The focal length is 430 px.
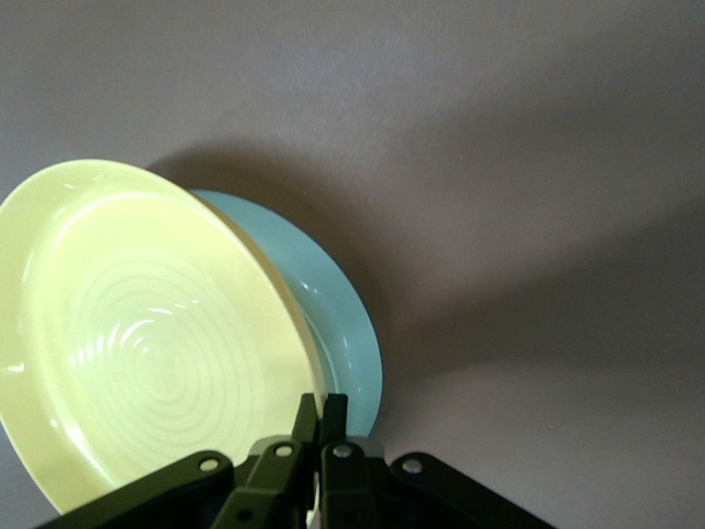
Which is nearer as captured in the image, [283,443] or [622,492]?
[283,443]

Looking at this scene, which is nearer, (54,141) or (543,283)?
(543,283)

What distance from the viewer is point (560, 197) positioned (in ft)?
0.534

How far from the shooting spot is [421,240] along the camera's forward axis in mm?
184

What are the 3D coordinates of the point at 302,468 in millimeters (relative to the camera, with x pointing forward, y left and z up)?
(115, 14, -55)

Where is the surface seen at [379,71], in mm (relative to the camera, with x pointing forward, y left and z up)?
(167, -10, 77)

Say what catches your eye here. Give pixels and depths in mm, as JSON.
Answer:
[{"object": "yellow plate", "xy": [143, 331], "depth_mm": 190}, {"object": "green plate", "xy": [336, 319], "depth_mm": 207}]

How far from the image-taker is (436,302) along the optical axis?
19.0cm

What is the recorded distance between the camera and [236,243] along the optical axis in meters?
0.148

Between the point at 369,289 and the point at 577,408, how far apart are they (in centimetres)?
10.6

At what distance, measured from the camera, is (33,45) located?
20.7 centimetres

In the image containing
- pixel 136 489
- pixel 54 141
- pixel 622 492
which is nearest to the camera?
pixel 136 489

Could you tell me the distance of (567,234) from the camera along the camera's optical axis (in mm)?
166

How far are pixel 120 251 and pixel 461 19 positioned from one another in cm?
16.5

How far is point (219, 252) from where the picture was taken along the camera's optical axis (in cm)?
16.4

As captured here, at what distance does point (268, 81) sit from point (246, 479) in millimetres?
152

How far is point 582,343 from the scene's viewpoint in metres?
0.177

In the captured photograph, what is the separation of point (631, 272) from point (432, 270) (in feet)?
0.254
